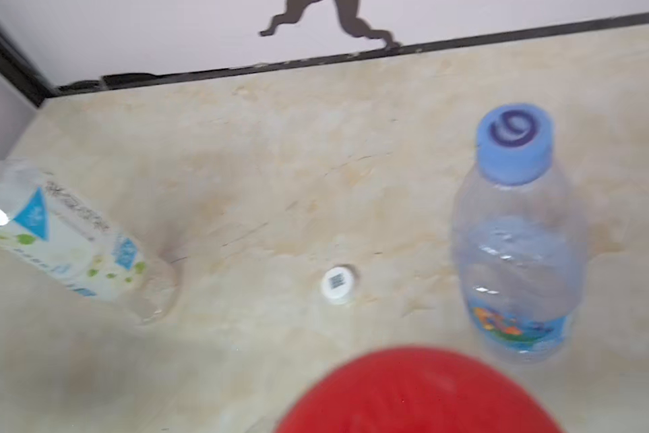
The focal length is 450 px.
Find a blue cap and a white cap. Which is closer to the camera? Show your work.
Blue cap: at (517, 130), depth: about 18.9 cm
White cap: at (337, 282), depth: about 40.1 cm
Compare the depths: 18.9 < 40.1
Closer to the camera: blue cap
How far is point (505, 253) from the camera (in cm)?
22.2
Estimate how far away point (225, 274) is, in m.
0.457
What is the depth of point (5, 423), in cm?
44.8
